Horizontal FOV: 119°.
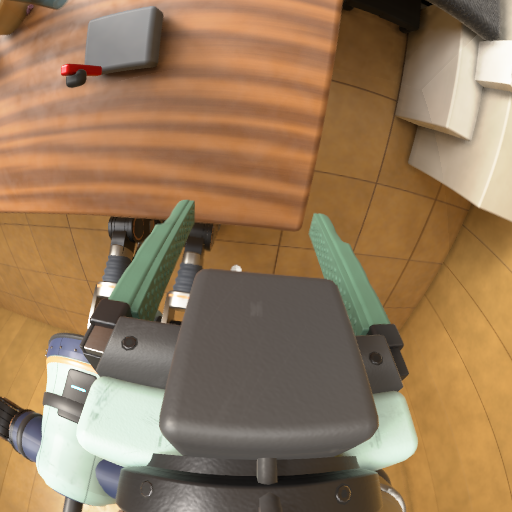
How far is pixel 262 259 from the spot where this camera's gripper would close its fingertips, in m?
1.254

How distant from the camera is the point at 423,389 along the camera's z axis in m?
1.381

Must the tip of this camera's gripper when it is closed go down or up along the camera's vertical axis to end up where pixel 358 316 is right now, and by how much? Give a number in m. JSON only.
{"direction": "down", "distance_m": 0.050}

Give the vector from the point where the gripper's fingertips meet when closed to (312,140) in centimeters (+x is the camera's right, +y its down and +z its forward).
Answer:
(9.2, -15.8, 19.0)

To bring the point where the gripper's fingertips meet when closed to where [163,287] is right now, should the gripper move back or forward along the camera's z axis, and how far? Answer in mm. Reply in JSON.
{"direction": "back", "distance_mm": 59}

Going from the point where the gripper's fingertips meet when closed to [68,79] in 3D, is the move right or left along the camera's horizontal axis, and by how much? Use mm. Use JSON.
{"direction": "left", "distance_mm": 214}

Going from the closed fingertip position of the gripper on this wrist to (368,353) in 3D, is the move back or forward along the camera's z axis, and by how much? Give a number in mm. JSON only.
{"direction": "back", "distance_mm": 105}

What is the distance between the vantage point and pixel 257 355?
35mm

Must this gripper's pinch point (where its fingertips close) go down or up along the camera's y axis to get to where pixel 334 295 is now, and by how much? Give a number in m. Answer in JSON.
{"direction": "down", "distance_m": 0.035}

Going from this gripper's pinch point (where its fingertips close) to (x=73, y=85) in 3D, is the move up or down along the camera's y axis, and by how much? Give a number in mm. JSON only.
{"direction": "up", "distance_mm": 170}

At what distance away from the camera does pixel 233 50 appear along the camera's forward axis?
27.3 cm

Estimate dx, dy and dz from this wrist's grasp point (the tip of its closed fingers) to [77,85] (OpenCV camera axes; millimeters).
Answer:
(-204, -169, 14)

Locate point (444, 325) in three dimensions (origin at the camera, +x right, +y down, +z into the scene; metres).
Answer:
(1.338, 0.493, 1.337)

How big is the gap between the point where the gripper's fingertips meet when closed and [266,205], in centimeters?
26.6

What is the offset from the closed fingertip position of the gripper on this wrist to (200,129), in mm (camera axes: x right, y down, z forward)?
(-86, -173, 180)

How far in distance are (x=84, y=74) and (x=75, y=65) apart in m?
0.017

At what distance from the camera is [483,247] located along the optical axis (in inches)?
41.66

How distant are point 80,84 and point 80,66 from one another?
0.94 inches

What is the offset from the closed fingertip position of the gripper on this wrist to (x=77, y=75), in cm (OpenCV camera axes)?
(-20.0, -17.7, 0.4)

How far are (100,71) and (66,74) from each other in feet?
0.219
